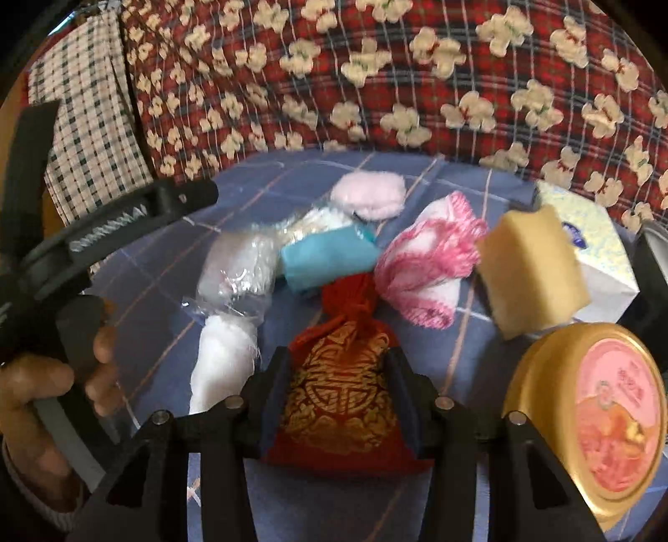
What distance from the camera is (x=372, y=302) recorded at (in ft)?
0.465

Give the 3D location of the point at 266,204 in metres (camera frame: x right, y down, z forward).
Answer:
(-0.085, -0.101, 0.291)

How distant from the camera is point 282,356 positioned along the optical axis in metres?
0.104

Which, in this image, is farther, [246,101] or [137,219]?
[246,101]

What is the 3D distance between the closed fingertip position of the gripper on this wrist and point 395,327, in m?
0.045

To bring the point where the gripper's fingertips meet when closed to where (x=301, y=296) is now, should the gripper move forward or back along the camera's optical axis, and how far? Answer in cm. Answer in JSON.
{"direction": "forward", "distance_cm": 4.7}

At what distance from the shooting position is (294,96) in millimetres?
347

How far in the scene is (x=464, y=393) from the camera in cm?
11.9

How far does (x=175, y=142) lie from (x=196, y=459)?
0.802 m

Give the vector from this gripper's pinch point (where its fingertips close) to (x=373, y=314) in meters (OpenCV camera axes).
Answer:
(0.022, -0.019, 0.033)

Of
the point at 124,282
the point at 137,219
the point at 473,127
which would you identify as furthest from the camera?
the point at 473,127

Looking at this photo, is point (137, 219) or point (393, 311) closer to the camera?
point (137, 219)

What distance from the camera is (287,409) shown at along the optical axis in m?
0.099

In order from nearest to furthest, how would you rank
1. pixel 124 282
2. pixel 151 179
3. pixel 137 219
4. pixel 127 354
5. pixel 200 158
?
pixel 137 219 → pixel 127 354 → pixel 124 282 → pixel 200 158 → pixel 151 179

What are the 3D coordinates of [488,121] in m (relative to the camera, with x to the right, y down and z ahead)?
(0.204, -0.224, 0.246)

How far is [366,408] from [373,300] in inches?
2.50

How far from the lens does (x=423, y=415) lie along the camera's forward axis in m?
0.071

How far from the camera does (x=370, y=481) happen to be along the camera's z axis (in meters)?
0.095

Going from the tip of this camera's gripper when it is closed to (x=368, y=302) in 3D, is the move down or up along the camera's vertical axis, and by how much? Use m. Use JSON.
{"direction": "up", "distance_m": 0.028}

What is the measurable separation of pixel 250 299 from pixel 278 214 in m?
0.152

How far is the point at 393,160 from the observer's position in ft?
1.103

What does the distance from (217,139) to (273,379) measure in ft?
2.164

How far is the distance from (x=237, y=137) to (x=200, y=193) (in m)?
0.514

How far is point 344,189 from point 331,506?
24.3 centimetres

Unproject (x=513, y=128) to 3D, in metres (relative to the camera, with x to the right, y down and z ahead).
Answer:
(0.238, -0.215, 0.234)

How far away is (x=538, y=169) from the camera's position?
0.256m
